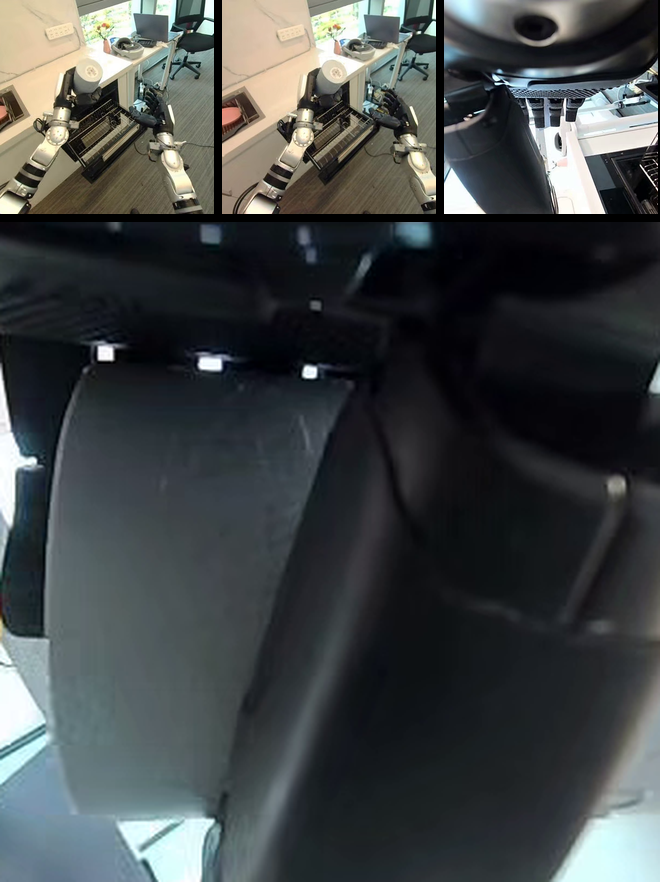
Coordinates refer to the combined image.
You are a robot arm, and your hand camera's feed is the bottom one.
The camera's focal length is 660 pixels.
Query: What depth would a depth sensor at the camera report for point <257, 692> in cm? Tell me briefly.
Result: Approximately 7.1 centimeters.
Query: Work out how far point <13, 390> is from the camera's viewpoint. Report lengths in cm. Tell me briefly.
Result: Point <13, 390> sits about 10.4 centimeters away.
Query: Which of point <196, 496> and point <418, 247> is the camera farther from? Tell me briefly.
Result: That's point <196, 496>.
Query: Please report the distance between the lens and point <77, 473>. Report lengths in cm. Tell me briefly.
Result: It's about 7.7 centimeters away.
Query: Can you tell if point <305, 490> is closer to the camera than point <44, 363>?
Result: Yes.
